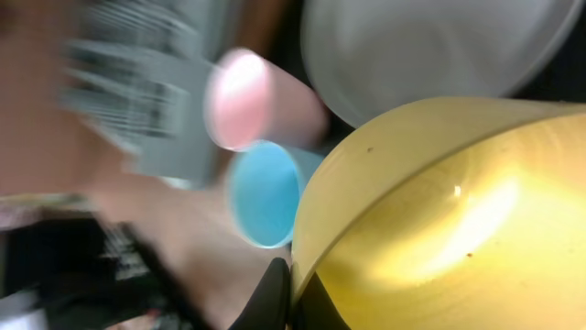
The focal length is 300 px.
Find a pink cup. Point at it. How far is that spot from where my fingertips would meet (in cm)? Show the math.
Where the fingertips would meet: pixel (289, 274), depth ≈ 9.5 cm
Pink cup: pixel (241, 124), depth ≈ 27.2 cm
Ahead = object depth - fingertip depth = 27.2 - 9.5 = 17.7 cm
Right of the fingertips ≈ -4.5 cm
Down from the fingertips ≈ -7.2 cm
Total distance = √(ahead² + right² + down²) = √(17.7² + (-4.5)² + (-7.2)²) = 19.6 cm
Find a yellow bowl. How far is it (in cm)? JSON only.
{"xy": [440, 236], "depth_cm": 13.0}
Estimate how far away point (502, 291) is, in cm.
11.8
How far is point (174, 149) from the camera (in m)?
0.38
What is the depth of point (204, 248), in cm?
43.1
